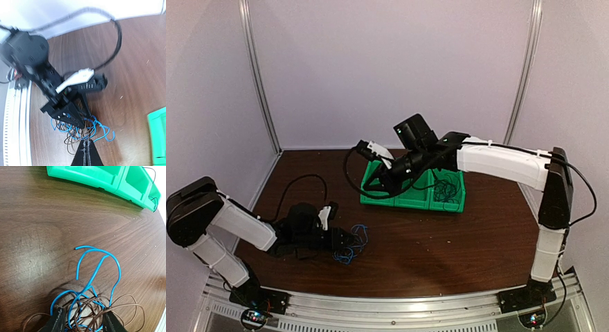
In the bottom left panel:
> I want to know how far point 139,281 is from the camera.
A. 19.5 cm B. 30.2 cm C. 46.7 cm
A
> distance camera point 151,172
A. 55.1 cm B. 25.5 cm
A
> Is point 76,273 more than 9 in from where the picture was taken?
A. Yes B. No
B
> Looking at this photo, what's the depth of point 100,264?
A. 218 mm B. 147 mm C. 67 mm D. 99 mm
B
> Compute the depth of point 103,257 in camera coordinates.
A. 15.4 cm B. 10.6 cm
A
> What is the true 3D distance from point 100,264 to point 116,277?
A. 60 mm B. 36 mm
B
